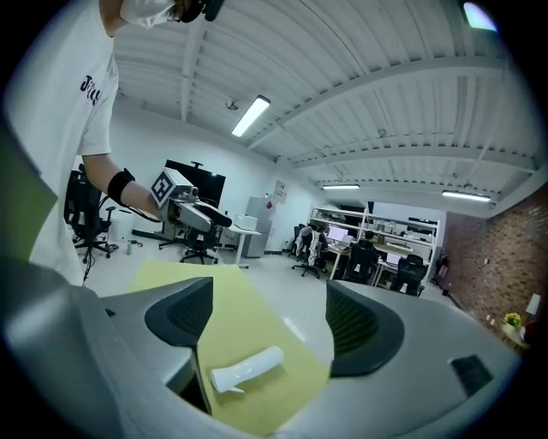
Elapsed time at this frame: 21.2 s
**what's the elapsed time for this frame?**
21.2 s

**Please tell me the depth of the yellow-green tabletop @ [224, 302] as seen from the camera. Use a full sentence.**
The distance from the camera to the yellow-green tabletop @ [224, 302] is 0.47 metres.

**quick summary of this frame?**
A wide-angle gripper view shows a white object on a yellow-green surface between two dark fingers, with a person in a white T-shirt holding a device on the left and an office with desks and chairs behind.

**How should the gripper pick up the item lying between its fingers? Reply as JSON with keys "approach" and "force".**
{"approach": "align the fingers across its narrow width and close around the middle of the body", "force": "light, increase only if it slips"}

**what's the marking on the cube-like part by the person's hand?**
It has a black-and-white square pattern that looks like a fiducial marker.

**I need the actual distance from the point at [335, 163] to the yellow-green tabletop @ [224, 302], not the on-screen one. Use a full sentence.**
The straight-line distance between the point at [335, 163] and the yellow-green tabletop @ [224, 302] is 3.11 metres.

